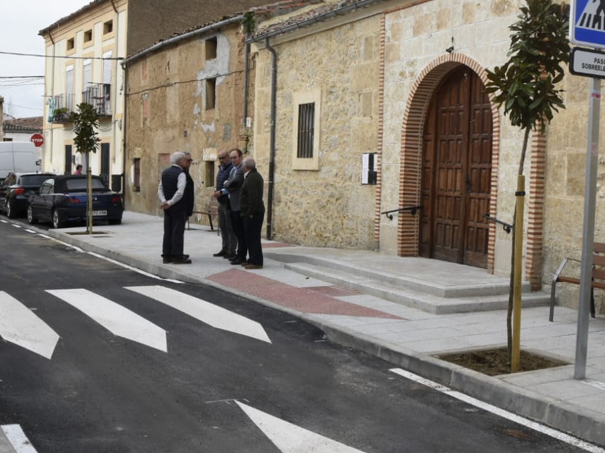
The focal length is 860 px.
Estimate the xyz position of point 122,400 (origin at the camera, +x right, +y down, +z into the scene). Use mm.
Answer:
(-1283, 1238, 6110)

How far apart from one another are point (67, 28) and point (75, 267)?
1102 inches

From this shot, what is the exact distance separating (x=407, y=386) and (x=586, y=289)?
5.08ft

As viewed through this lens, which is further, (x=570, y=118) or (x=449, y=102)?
(x=449, y=102)

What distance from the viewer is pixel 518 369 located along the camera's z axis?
22.9 feet

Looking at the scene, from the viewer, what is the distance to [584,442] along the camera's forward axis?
5527 mm

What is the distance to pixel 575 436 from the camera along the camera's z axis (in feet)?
18.5

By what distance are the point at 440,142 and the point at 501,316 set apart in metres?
4.32

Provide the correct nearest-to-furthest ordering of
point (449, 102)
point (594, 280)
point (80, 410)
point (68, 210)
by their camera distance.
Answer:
1. point (80, 410)
2. point (594, 280)
3. point (449, 102)
4. point (68, 210)

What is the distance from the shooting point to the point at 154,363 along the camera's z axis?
23.7 ft

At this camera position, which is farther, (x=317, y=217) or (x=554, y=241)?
(x=317, y=217)

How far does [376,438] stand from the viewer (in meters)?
5.43

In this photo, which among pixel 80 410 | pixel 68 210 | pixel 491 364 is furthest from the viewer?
pixel 68 210

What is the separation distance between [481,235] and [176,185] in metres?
4.87

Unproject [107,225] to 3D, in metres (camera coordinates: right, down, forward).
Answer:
(-5.33, -0.04, 23.51)

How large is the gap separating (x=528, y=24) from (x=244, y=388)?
11.6ft

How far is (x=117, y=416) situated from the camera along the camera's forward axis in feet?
18.8

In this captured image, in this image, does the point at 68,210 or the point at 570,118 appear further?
the point at 68,210

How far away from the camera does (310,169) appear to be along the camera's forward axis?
16.5m

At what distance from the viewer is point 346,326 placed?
29.0 ft

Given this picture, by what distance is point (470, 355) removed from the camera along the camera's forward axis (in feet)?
24.5

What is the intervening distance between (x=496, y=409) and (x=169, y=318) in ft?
13.6

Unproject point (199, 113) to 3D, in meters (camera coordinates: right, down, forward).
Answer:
(-2.92, -3.21, 24.44)
